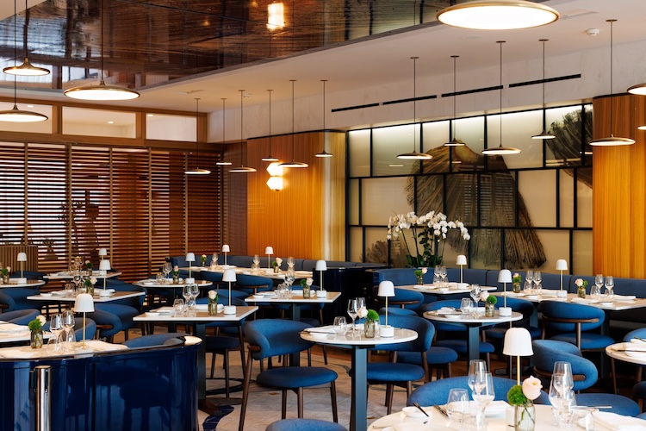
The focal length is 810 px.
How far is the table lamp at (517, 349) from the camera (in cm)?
316.4
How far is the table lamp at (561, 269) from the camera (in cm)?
914.8
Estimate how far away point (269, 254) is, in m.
13.344
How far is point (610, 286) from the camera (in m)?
8.617
